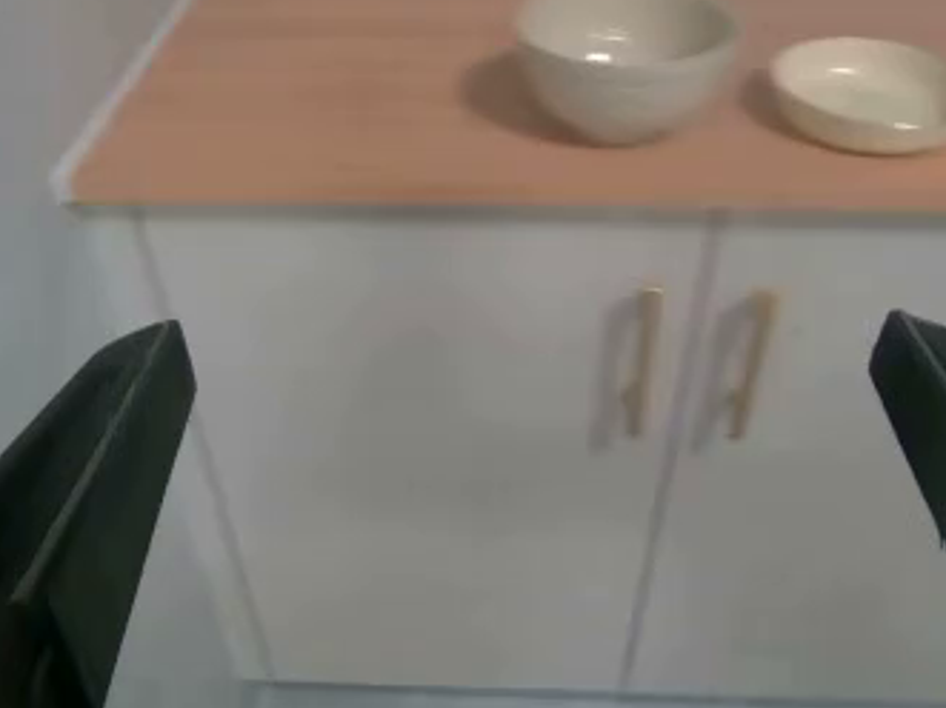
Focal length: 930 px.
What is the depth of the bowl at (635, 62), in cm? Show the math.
True size ≈ 12.4 cm
Opposite edges: (524, 62), (730, 62)
Size in the image = 730 - 524 = 206 px
Distance from the camera = focal length × true size / size in the image = 930 × 12.4 / 206 = 56.0 cm
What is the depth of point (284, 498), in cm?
80.5
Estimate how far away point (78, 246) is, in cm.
61.2
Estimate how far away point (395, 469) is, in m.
0.780
